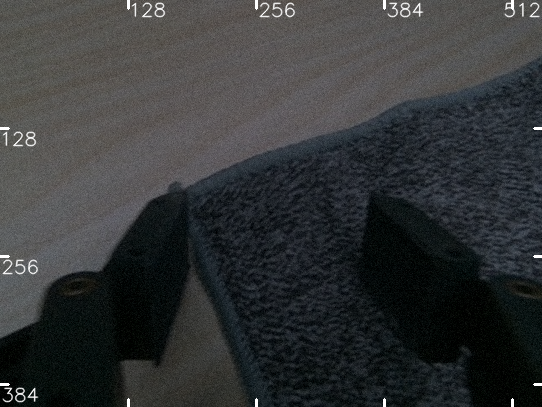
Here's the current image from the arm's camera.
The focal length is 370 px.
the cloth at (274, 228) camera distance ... 97 millimetres.
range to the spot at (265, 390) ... 82 millimetres.
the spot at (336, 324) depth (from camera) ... 87 millimetres.
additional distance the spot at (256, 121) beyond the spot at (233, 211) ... 39 millimetres.
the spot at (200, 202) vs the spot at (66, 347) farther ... The spot at (200, 202).
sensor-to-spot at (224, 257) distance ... 92 millimetres.
